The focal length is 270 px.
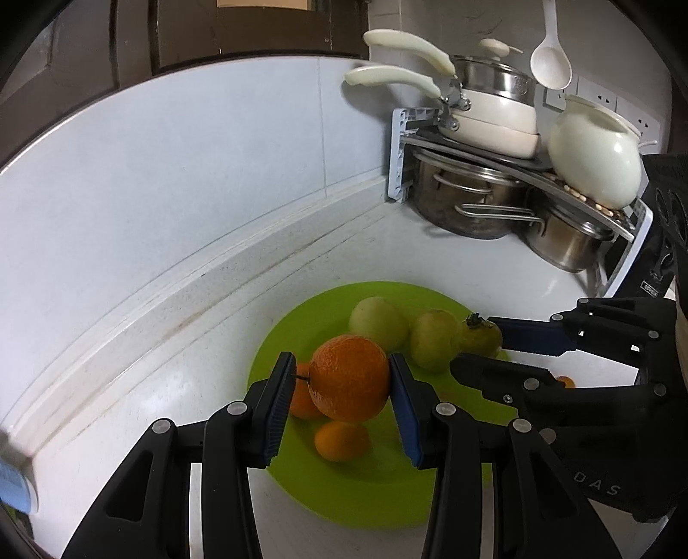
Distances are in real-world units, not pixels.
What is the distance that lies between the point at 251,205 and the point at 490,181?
0.999 ft

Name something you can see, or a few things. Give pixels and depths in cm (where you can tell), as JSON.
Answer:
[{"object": "corner rack", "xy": [516, 159], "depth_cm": 27.7}, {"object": "lime-green plate", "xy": [365, 486], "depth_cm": 14.3}, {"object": "white tabletop", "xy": [172, 387], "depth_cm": 20.6}, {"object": "large orange", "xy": [349, 378], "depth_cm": 10.1}, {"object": "white spoon", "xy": [551, 56]}, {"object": "white ceramic pot", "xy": [593, 159]}]

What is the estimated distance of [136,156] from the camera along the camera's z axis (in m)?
0.154

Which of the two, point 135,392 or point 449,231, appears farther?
point 449,231

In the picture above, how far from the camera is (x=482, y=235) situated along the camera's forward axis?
1.180ft

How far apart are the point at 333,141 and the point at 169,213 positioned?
0.753 ft

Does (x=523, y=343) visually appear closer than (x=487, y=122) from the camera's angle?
Yes

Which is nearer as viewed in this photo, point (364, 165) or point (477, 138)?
point (477, 138)

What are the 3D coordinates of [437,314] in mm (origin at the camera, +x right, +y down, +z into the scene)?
(76, 18, 199)

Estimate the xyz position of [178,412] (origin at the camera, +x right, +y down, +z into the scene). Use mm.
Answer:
(-148, 110, 188)

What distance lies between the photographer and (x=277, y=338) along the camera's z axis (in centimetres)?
22.5

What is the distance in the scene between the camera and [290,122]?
0.841 ft

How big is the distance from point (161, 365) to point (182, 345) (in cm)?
3.3

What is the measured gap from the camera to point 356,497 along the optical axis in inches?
5.30

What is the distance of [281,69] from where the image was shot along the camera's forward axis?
20.4 cm

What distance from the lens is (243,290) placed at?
0.981 ft

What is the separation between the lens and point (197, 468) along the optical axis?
155mm

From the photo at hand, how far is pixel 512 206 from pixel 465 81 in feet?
0.660
